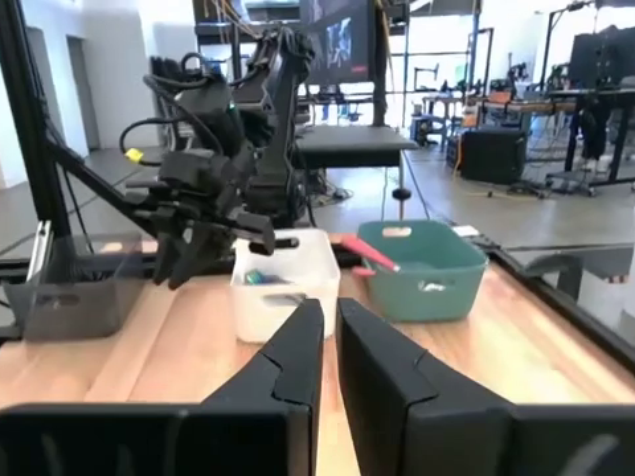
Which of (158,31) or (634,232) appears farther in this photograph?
(158,31)

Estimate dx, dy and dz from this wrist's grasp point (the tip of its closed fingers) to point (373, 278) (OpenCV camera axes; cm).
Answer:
(6.9, 3.4, 45.6)

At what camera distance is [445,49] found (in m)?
4.953

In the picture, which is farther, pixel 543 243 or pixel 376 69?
pixel 543 243

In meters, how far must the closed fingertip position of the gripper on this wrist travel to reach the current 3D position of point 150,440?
0.078

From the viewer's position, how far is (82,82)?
17.240 ft

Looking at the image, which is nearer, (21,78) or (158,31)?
(21,78)

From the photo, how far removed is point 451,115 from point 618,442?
18.323ft

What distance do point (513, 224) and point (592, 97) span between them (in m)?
1.643

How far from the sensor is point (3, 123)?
185.18 inches

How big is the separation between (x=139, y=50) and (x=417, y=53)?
3.352 m

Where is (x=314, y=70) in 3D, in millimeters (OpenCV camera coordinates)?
(-12, -527, 1351)

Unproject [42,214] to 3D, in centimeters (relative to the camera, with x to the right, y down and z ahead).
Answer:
(-43.4, -3.7, 64.8)

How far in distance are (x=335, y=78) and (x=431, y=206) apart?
9.657 feet

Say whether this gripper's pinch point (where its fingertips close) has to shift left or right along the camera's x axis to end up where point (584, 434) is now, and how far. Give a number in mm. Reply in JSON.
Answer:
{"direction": "right", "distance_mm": 18}

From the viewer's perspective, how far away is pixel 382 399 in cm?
7.2

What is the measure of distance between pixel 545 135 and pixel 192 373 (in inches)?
214.83

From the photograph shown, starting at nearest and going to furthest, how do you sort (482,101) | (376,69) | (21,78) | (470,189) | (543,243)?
(21,78) < (376,69) < (543,243) < (470,189) < (482,101)

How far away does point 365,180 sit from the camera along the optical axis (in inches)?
176.31

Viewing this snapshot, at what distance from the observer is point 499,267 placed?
72.5 centimetres

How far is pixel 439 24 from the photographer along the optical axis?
4864mm

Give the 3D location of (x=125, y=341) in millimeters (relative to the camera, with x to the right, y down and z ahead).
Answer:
(-244, 131, 526)

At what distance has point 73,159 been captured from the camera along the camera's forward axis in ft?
2.070

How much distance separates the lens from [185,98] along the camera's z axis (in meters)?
0.457

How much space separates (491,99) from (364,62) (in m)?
4.393

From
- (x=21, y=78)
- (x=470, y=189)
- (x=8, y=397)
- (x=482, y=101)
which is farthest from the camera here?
(x=482, y=101)

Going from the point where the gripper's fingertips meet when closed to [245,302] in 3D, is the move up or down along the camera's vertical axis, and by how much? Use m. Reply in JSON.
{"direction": "down", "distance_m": 0.055}
